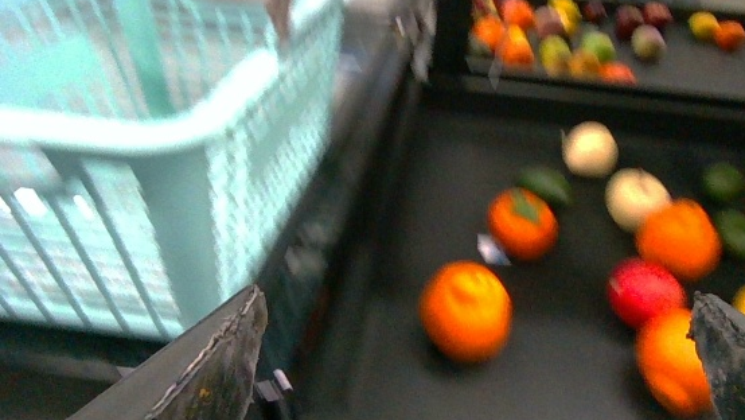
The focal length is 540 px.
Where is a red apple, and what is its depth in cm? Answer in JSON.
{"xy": [643, 290], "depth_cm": 60.0}
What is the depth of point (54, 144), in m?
0.236
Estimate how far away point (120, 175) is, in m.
0.254
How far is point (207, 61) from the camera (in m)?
0.532
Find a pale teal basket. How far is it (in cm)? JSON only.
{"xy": [166, 132], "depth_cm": 23.8}
